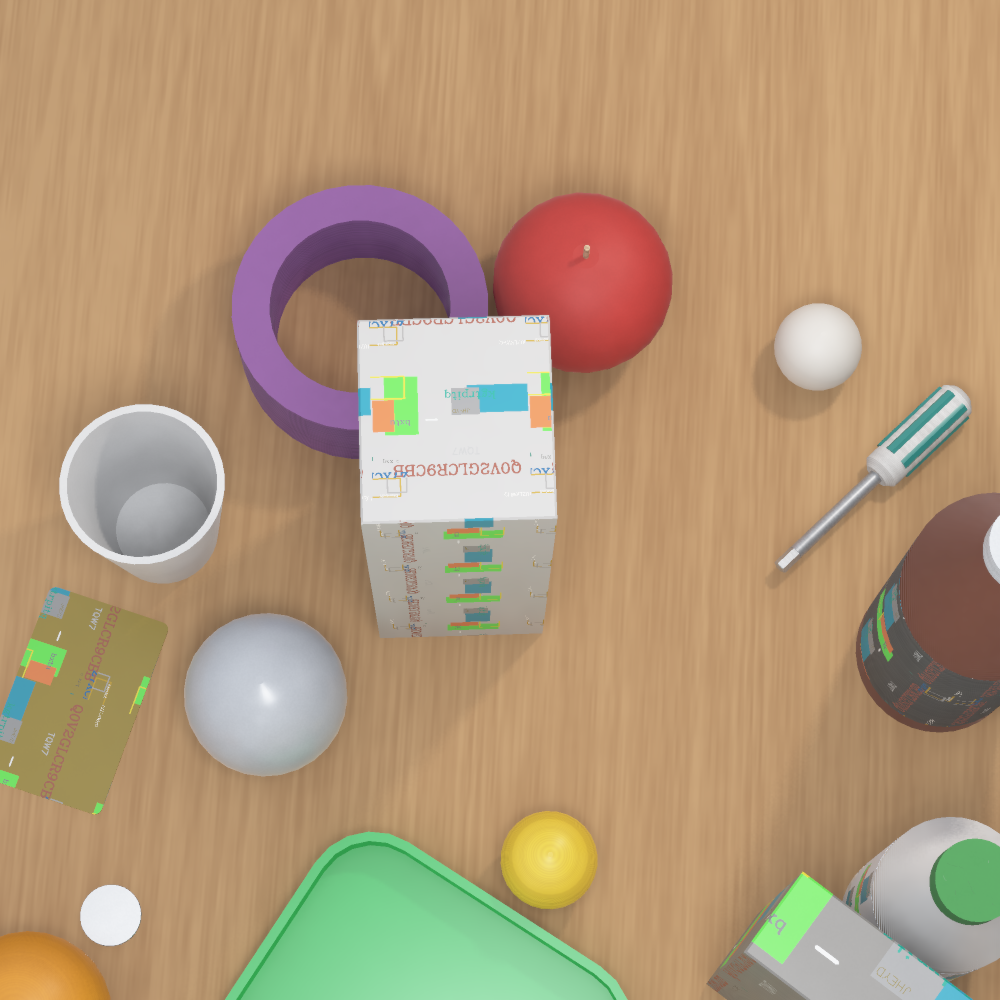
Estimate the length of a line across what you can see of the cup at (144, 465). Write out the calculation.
Physical span ≈ 6.8 cm
Edges: (129, 572), (153, 405)
Apparent span = sqrt((153 - 129)^2 + (572 - 405)^2) = 169 px
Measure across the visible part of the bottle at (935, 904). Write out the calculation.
Physical span ≈ 5.5 cm
Edges: (904, 946), (992, 829)
Apparent span = sqrt((992 - 904)^2 + (946 - 829)^2) = 146 px
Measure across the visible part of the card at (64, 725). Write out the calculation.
Physical span ≈ 8.5 cm
Edges: (39, 795), (109, 605)
Apparent span = sqrt((109 - 39)^2 + (795 - 605)^2) = 202 px
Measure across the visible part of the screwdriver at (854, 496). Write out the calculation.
Physical span ≈ 11.1 cm
Edges: (778, 568), (964, 392)
Apparent span = sqrt((964 - 778)^2 + (568 - 392)^2) = 256 px
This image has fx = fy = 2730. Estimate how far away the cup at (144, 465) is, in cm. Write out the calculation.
Distance from the camera = focal length * physical span / apparent span = 2730 * 6.8 / 169 = 109.8 cm
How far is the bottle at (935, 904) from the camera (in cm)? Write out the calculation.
Distance from the camera = focal length * physical span / apparent span = 2730 * 5.5 / 146 = 102.8 cm
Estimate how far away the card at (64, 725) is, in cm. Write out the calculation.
Distance from the camera = focal length * physical span / apparent span = 2730 * 8.5 / 202 = 114.9 cm
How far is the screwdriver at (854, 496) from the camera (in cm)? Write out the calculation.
Distance from the camera = focal length * physical span / apparent span = 2730 * 11.1 / 256 = 118.4 cm
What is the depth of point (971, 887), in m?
0.985
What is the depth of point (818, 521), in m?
1.165
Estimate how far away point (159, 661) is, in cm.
115.8
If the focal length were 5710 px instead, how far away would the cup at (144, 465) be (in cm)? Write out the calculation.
Distance from the camera = focal length * physical span / apparent span = 5710 * 6.8 / 169 = 229.8 cm
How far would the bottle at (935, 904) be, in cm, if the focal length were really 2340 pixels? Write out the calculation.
Distance from the camera = focal length * physical span / apparent span = 2340 * 5.5 / 146 = 88.2 cm
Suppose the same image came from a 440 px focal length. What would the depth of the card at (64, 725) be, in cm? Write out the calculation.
Distance from the camera = focal length * physical span / apparent span = 440 * 8.5 / 202 = 18.5 cm
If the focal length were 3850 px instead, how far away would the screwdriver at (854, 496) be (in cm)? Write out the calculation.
Distance from the camera = focal length * physical span / apparent span = 3850 * 11.1 / 256 = 166.9 cm
